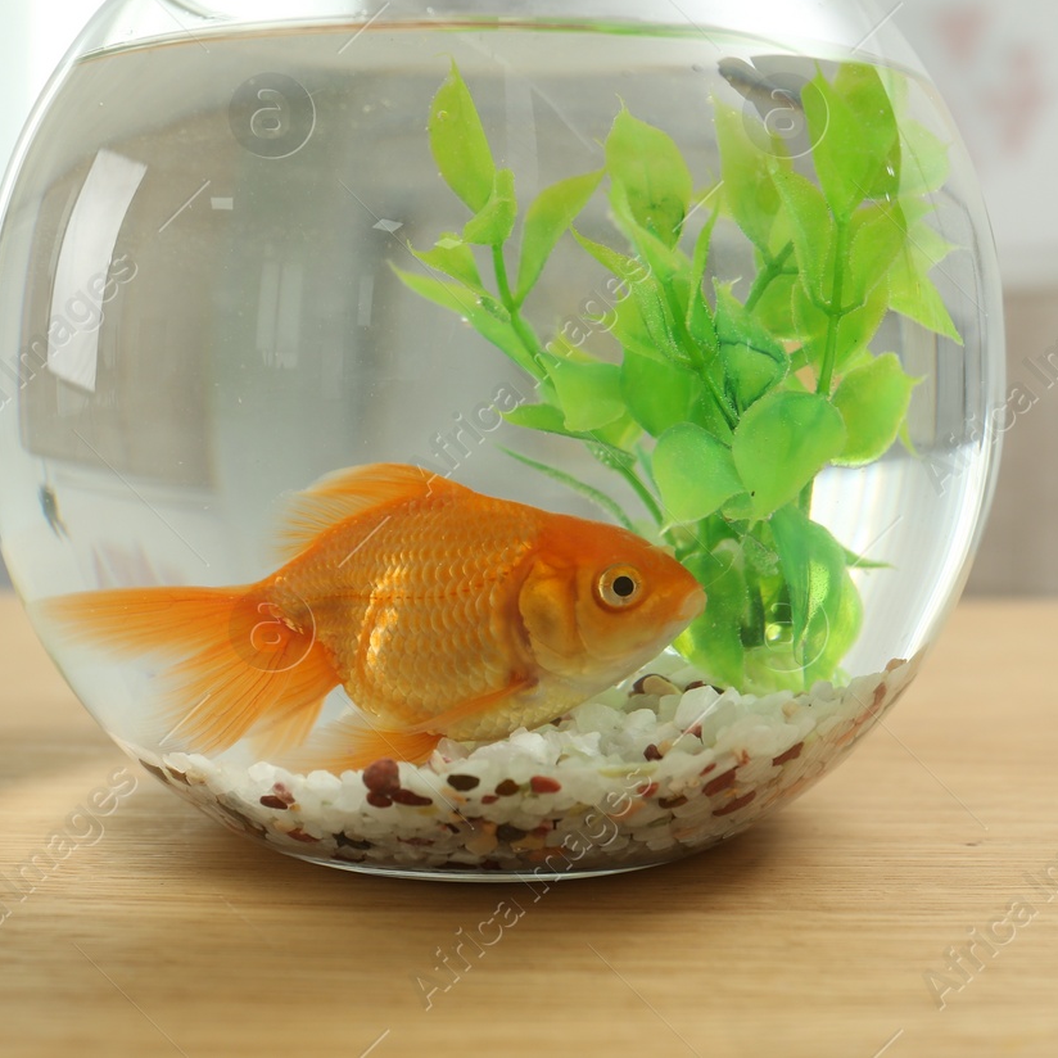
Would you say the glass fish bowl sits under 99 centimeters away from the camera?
Yes.
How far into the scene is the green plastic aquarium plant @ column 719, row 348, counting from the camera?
39.3 centimeters.
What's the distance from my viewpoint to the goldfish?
36.8 centimeters.
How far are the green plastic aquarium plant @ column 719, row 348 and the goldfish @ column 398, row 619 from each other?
8.8 centimeters.
